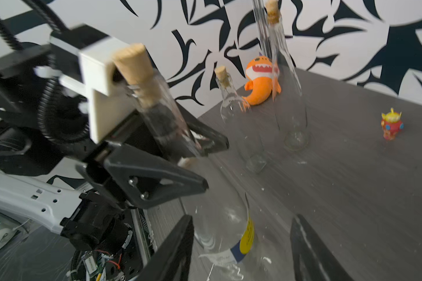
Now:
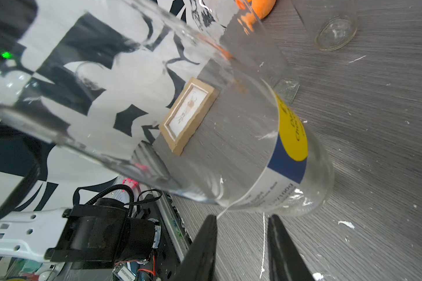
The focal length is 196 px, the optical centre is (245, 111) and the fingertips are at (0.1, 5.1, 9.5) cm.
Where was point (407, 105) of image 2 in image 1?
[317, 202]
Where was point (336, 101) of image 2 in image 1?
[283, 183]
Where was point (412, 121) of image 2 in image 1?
[317, 211]
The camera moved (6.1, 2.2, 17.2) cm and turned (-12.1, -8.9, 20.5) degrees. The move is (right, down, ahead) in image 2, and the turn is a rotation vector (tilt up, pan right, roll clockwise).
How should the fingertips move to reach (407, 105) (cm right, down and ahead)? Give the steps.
Same point in image 1: (317, 202)
Lens distortion: small, but non-square pixels can throw off triangulation
Estimated depth: about 22.6 cm
Right of the camera: about 18.8 cm
Down from the camera: about -0.6 cm
Offset = (right, down, depth) - fingertips = (18.8, -0.6, 22.6) - (0.1, 5.1, 9.5) = (18.7, -5.7, 13.1) cm
Between the fingers? no
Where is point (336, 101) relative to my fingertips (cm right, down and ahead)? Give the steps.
Same point in image 1: (283, 183)
Lens distortion: small, but non-square pixels can throw off triangulation
Estimated depth: about 28.1 cm
Right of the camera: about 13.2 cm
Down from the camera: about -1.3 cm
Offset = (right, down, depth) - fingertips = (13.2, -1.3, 28.1) - (0.1, 5.1, 9.5) = (13.1, -6.4, 18.6) cm
Between the fingers? no
